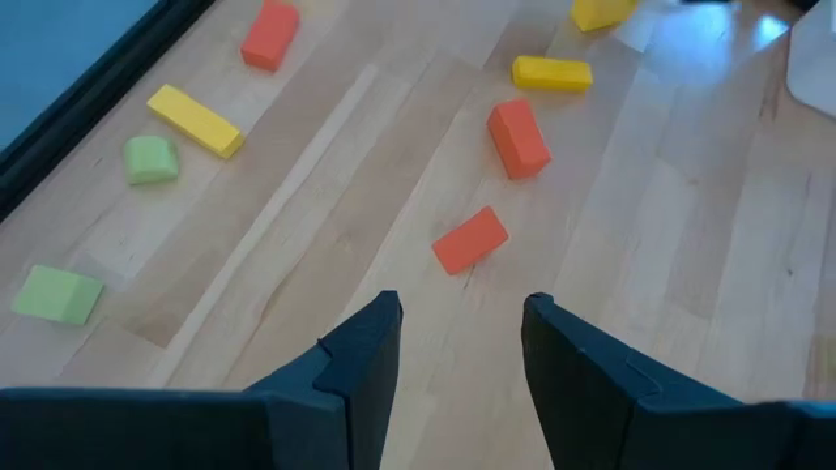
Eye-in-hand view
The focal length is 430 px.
In pixel coordinates where y counts downward from the top row, which of the yellow block near (180, 111) or the light green block near (59, 293) has the larger y value?
=> the light green block
In image coordinates where y increases downward, which object has the smaller y value: the light green block near (59, 293) or the yellow block near (180, 111)?
=> the yellow block
